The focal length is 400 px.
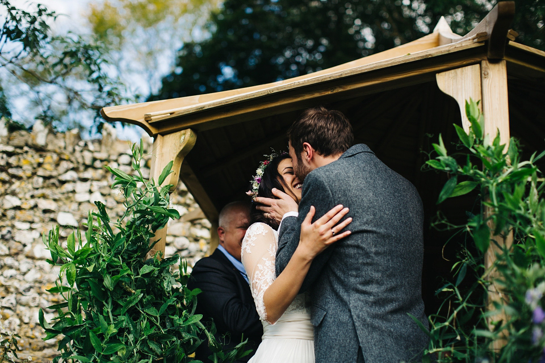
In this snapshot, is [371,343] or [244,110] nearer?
[371,343]

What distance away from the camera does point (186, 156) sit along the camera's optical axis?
3486mm

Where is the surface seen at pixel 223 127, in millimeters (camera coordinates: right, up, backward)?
(-394, 430, -3227)

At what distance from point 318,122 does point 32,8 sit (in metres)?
3.61

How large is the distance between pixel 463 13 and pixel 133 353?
8.74 m

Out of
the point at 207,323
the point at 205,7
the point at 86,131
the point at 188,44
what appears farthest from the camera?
the point at 205,7

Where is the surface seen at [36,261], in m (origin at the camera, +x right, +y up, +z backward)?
(-3.21, -1.09, -5.48)

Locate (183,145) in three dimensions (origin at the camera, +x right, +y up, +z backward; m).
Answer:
(-0.59, 0.24, -2.64)

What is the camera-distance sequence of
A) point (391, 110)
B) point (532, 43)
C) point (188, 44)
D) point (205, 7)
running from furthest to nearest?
point (205, 7) > point (188, 44) > point (532, 43) > point (391, 110)

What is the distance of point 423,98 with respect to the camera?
3.42m

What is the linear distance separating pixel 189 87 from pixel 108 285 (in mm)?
10984

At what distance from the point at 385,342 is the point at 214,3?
19153 millimetres

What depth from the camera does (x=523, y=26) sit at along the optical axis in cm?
645

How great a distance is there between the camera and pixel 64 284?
17.0 ft

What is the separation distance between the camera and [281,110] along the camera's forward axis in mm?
2535

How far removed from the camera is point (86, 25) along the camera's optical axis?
1633 cm

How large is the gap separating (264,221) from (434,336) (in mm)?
1154

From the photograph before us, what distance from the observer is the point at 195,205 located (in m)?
6.94

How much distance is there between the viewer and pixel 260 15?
40.2ft

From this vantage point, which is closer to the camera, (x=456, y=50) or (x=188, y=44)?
(x=456, y=50)

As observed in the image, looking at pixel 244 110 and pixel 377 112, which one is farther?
pixel 377 112

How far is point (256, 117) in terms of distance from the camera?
260 cm

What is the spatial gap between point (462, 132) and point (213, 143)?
2155 mm
